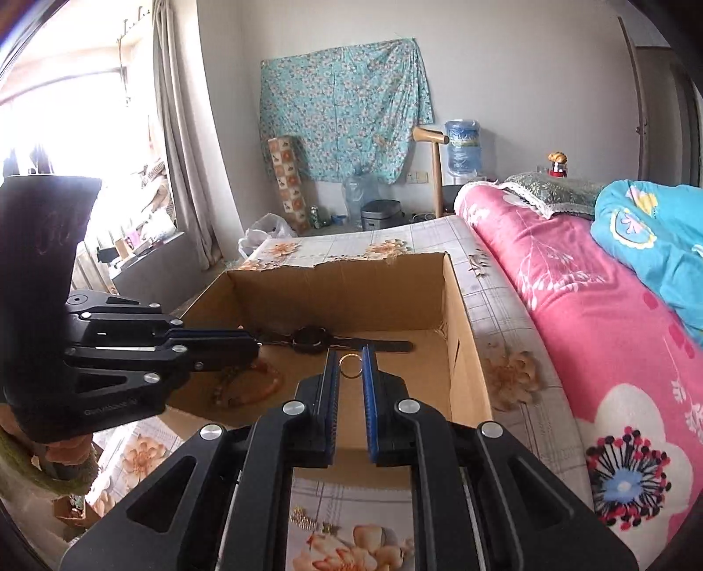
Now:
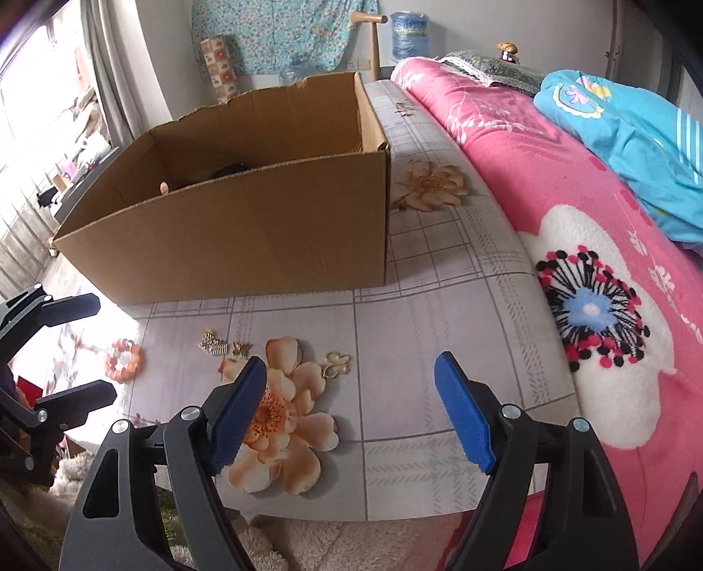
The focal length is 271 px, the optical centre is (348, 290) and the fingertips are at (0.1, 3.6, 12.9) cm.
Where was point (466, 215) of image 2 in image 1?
[536, 414]
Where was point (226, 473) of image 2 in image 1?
out of view
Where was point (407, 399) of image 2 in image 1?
out of view
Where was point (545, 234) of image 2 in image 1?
[600, 420]
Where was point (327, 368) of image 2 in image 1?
[405, 550]
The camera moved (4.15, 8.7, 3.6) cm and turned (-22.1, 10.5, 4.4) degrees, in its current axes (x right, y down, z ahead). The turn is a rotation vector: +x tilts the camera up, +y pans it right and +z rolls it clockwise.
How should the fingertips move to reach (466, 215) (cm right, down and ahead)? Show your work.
Match in image 1: (536, 414)
Lens distortion: too large to triangulate
Estimated depth ~ 21.9 cm
Right of the camera ~ 10.5 cm
Down from the camera ~ -6.7 cm
Offset = (right, down, depth) - fingertips = (10.5, -6.7, 21.9) - (0.1, 3.6, 12.9) = (10.4, -10.3, 9.0) cm
Between the fingers? no
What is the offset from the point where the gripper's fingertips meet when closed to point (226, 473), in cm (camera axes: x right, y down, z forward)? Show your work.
Match in image 1: out of view, so can't triangulate
Estimated depth ~ 13.7 cm
Right of the camera ~ -8.2 cm
Down from the camera ~ 12.3 cm
Offset = (right, down, depth) - fingertips = (-8.2, 12.3, 13.7) - (0.1, 3.6, 12.9) = (-8.3, 8.7, 0.8) cm
Between the fingers? no
